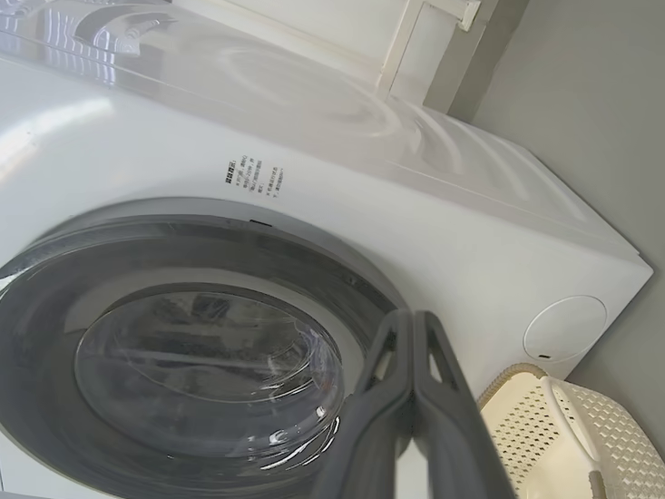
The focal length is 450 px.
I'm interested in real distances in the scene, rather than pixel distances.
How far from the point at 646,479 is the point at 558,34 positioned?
72.9cm

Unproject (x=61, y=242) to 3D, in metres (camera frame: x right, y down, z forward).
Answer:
(-0.203, -0.005, 0.362)

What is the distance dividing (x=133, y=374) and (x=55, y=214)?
0.207 m

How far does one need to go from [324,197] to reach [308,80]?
0.237m

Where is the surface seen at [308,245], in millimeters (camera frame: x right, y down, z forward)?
(-19, -3, 368)

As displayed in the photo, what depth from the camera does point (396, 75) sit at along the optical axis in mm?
1090

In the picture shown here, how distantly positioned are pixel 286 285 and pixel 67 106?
0.682 feet

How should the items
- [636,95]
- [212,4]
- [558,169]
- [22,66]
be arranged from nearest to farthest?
1. [22,66]
2. [636,95]
3. [558,169]
4. [212,4]

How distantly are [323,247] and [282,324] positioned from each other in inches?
6.71

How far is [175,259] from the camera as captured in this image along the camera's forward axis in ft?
1.226

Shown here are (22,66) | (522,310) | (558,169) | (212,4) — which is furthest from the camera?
(212,4)

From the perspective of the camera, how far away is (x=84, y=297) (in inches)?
16.10

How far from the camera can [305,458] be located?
0.571m

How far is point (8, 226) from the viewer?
39.9cm

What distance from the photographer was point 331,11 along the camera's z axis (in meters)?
1.016

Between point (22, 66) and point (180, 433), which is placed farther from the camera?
point (180, 433)

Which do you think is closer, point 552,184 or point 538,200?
point 538,200

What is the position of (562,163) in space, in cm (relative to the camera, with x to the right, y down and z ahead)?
(36.3, -13.6, 65.1)

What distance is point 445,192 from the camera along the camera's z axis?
396 mm

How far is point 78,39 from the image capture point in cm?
39.6

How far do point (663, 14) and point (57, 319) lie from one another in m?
0.777

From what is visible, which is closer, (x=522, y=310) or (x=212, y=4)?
(x=522, y=310)

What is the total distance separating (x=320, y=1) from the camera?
1.005 metres
